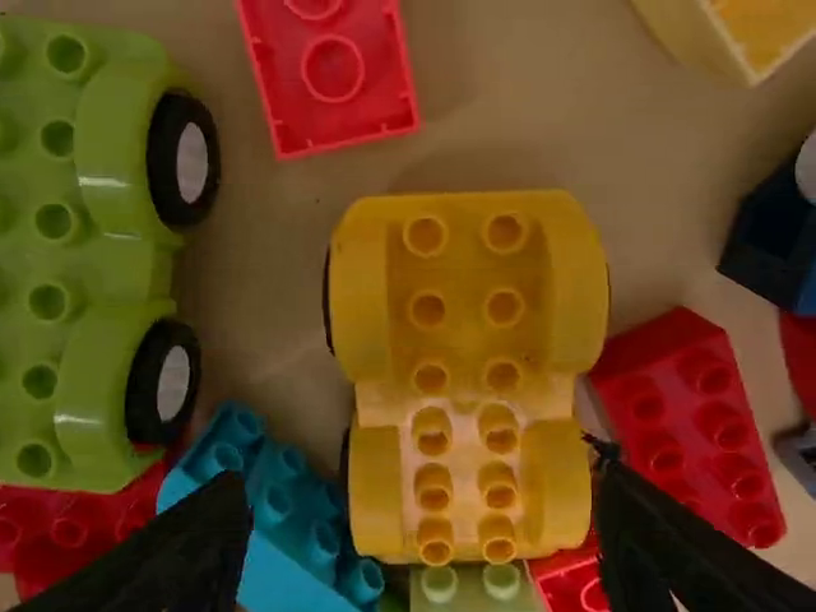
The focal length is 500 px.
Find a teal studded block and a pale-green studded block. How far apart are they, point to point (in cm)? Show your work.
Teal studded block: pixel (282, 510), depth ≈ 12.0 cm
Pale-green studded block: pixel (473, 589), depth ≈ 12.8 cm
Offset in the image plane ≈ 5.3 cm
Depth offset = 12.8 − 12.0 = 0.8 cm
Total distance = √(offset in the image plane² + depth offset²) = √(5.3² + 0.8²) = 5.4 cm
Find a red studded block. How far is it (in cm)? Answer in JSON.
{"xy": [696, 426], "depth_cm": 12.2}
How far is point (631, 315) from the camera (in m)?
0.134
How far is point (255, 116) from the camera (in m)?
0.119
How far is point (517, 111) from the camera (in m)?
0.120
